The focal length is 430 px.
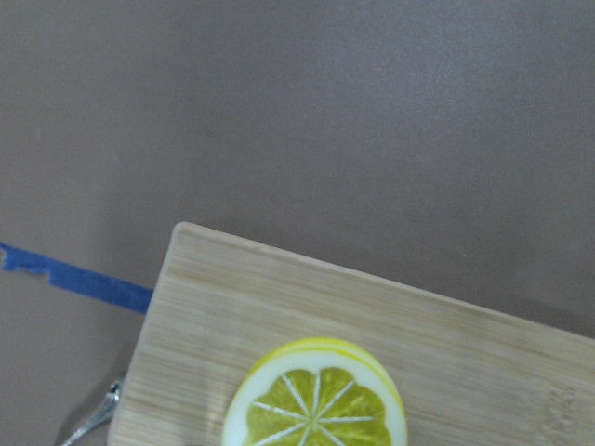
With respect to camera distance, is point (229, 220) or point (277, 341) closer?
point (277, 341)

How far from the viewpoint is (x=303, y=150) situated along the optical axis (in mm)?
179

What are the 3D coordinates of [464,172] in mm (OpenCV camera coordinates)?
(70, -21, 181)

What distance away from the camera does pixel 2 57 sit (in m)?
0.178

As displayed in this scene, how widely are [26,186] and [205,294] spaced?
0.089m

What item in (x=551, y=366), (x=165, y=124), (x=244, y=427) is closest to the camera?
(x=244, y=427)

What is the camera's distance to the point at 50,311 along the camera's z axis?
17.0 cm

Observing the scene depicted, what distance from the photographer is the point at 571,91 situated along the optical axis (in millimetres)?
185

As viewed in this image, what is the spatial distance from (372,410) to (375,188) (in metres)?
0.086

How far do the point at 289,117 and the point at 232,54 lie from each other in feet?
0.119

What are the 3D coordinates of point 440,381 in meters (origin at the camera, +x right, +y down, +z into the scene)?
(0.051, 0.058, 0.155)

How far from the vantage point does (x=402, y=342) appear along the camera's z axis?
0.156m

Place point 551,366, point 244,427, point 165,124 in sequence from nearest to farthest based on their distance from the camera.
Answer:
point 244,427 → point 551,366 → point 165,124

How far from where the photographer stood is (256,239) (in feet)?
0.576

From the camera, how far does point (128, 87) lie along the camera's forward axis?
179mm

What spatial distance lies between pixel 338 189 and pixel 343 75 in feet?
0.160

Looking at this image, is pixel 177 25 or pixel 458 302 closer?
pixel 458 302

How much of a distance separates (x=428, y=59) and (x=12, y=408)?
221mm

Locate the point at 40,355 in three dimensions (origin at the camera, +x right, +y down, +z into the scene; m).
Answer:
(-0.102, 0.053, 0.169)

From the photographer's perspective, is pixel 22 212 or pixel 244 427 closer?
pixel 244 427

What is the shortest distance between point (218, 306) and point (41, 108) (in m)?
0.112

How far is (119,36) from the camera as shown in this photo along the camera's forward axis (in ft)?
0.593

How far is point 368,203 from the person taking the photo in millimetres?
178
